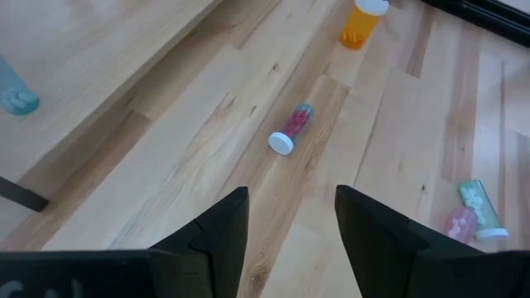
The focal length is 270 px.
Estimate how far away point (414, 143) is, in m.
0.33
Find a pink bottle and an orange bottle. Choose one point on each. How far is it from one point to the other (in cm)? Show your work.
Pink bottle: at (460, 223), depth ≈ 28.2 cm
Orange bottle: at (365, 23), depth ≈ 37.8 cm
Difference across the image ≈ 26.6 cm
Depth difference = 37.8 − 28.2 = 9.6 cm
Straight-line distance = √(difference across the image² + depth difference²) = √(26.6² + 9.6²) = 28.3 cm
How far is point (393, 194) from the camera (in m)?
0.29
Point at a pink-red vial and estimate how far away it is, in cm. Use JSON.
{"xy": [284, 137], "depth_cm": 27.6}
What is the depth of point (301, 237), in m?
0.26
